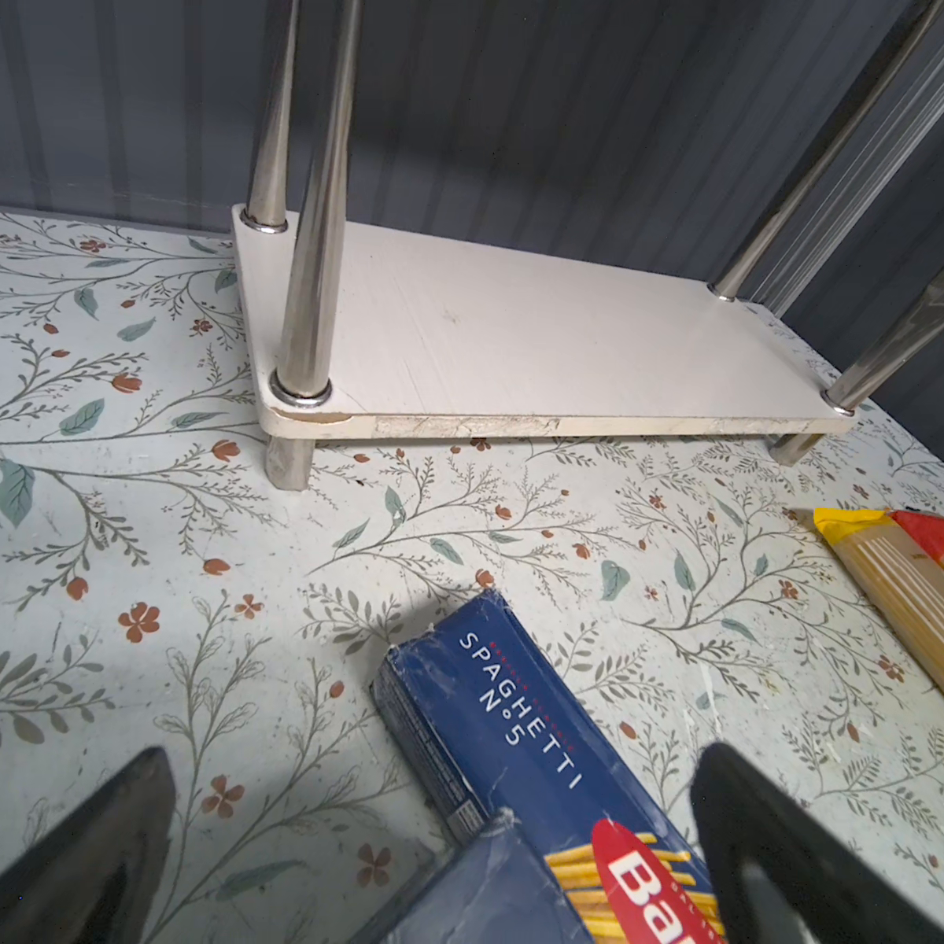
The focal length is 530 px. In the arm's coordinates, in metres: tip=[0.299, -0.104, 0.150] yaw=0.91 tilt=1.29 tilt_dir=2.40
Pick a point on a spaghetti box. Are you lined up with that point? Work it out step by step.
Spaghetti box: pixel (498, 739)
Going straight down, the gripper lands at: (324, 921)
Offset right in the image ≈ 0.055 m
Offset up in the image ≈ 0.048 m
Image right, in the arm's axes = (cos(yaw), sin(yaw)) = (cos(0.91), sin(0.91)) = (0.614, 0.790)
Image up, in the arm's axes = (-sin(yaw), cos(yaw)) = (-0.790, 0.614)
Move = offset right · image right + offset up · image up = 0.055 · (0.614, 0.790) + 0.048 · (-0.790, 0.614) = (-0.004, 0.073) m
Target = tip + move = (0.299, -0.104) + (-0.004, 0.073) = (0.295, -0.031) m
Length of the move = √((-0.004)² + 0.073²) = 0.073 m
Lined up (within 0.02 m)? 0.073 ≥ 0.02, so no
